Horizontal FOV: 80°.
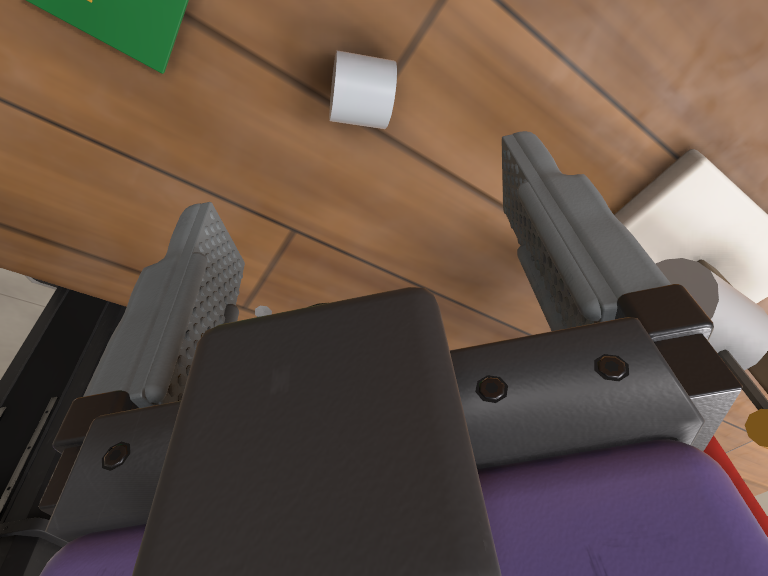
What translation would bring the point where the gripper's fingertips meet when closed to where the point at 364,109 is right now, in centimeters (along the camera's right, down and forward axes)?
(-0.2, -6.1, 7.4)

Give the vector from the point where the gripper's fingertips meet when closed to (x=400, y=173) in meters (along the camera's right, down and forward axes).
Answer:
(0.018, -0.045, 0.139)

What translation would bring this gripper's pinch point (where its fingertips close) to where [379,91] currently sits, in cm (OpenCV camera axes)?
(0.5, -6.9, 7.0)

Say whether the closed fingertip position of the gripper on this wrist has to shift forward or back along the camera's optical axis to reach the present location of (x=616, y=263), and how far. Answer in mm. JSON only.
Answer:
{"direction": "back", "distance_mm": 62}

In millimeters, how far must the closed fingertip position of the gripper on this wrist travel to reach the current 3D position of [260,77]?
138

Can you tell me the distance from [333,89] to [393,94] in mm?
30

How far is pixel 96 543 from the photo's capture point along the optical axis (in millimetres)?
64

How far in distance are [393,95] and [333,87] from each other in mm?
31

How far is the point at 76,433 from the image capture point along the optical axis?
89 mm

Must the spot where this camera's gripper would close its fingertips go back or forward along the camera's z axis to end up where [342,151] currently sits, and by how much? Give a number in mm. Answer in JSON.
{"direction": "forward", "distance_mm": 124}

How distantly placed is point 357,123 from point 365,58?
31mm

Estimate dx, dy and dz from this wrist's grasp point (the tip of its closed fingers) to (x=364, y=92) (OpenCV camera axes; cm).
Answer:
(-0.2, -6.8, 6.9)

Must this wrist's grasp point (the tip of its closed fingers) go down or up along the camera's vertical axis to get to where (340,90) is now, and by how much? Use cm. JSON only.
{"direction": "up", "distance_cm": 6.8}

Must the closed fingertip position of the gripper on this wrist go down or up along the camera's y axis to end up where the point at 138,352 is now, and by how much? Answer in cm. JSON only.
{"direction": "down", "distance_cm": 4.3}

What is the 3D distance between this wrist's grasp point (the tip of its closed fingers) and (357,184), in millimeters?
147

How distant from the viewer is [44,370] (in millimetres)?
793

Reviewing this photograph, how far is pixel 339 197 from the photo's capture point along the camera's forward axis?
0.302 metres

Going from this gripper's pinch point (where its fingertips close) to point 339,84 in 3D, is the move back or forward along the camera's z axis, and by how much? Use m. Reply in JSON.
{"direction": "forward", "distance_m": 0.066}

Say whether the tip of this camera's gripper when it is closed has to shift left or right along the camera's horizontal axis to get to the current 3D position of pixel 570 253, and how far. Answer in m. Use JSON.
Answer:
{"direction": "right", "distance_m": 0.048}

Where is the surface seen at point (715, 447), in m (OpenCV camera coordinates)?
(0.231, 0.111, 0.317)
